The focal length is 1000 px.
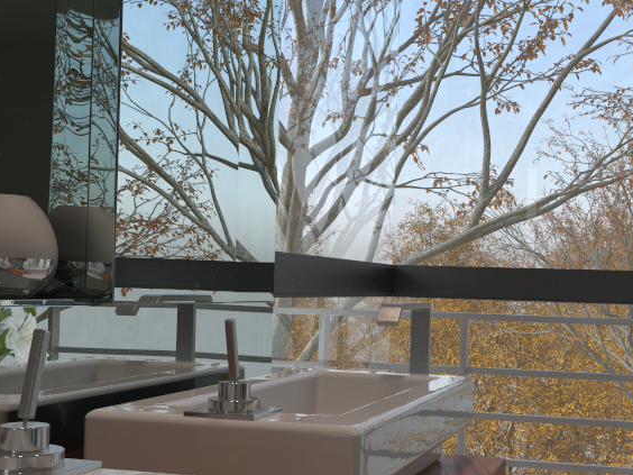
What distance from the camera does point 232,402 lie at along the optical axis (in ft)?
3.91

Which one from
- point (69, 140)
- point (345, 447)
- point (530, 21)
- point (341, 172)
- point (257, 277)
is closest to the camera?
point (345, 447)

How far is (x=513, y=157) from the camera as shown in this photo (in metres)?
15.2

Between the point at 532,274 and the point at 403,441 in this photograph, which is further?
the point at 532,274

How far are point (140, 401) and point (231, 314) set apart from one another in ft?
1.50

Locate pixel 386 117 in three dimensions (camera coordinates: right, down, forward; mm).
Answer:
(340, -576, 4809)

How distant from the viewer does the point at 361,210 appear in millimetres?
4529

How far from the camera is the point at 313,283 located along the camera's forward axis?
224 centimetres

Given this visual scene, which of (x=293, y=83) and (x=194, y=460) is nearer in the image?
(x=194, y=460)

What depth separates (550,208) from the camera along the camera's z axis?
14.9 metres

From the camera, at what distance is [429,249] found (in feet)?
51.4

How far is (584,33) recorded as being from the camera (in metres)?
4.92

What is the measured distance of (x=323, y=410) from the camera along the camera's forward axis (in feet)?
6.06

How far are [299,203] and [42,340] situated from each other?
460 inches

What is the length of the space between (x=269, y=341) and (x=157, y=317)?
1.49 feet

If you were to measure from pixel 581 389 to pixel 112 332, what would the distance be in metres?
52.7

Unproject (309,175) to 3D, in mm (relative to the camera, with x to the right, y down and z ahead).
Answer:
(-27, -250, 4090)

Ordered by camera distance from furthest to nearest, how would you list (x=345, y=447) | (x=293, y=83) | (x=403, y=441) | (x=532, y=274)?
1. (x=293, y=83)
2. (x=532, y=274)
3. (x=403, y=441)
4. (x=345, y=447)

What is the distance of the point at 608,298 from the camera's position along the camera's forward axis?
269cm

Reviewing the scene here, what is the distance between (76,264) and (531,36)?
415 centimetres

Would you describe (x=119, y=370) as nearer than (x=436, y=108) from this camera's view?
Yes

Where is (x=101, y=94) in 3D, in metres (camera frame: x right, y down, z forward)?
(-0.29, -0.19, 1.39)

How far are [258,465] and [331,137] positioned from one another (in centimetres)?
1286
